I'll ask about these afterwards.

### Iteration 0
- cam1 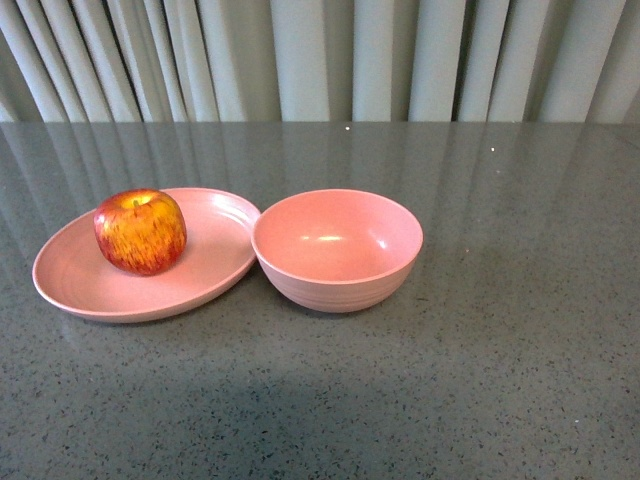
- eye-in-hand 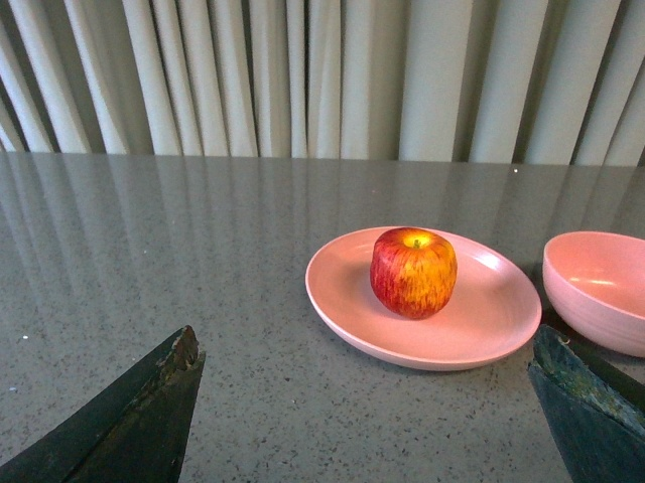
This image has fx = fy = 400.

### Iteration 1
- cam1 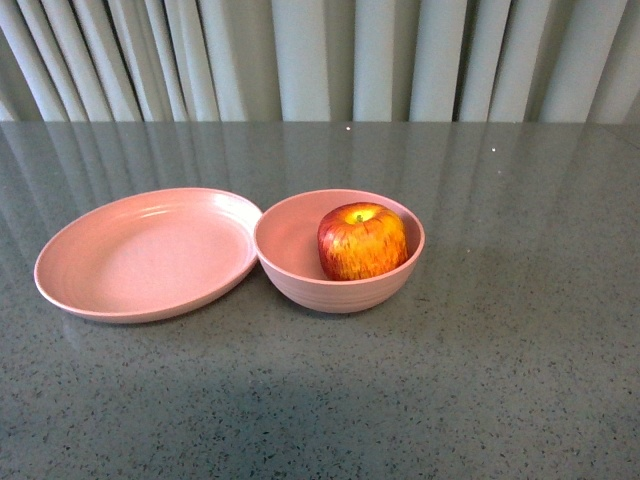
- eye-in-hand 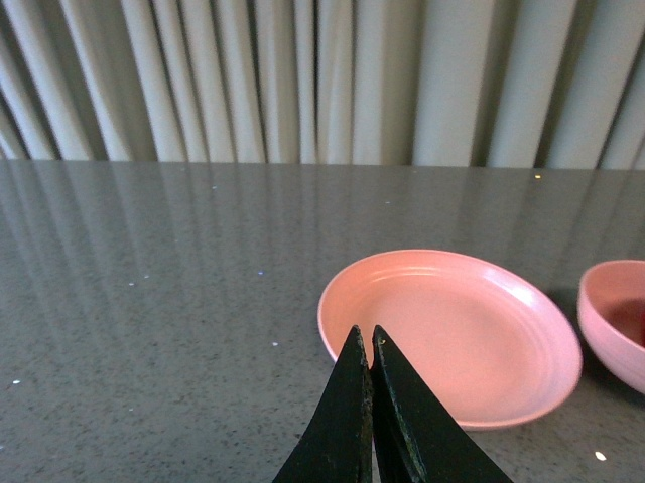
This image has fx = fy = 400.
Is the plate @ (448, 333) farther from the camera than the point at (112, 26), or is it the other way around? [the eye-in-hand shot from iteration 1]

The point at (112, 26)

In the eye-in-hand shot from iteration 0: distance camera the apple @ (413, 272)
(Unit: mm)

295 millimetres

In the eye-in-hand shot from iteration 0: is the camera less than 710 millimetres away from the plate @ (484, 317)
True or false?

True

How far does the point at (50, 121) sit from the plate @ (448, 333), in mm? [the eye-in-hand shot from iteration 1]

734 millimetres

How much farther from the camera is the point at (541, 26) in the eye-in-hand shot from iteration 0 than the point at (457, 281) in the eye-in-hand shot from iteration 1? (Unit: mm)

215 millimetres

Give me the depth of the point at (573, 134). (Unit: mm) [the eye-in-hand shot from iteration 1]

645 millimetres

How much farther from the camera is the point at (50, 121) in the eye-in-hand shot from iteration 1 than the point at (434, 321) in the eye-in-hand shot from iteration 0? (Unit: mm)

357 millimetres

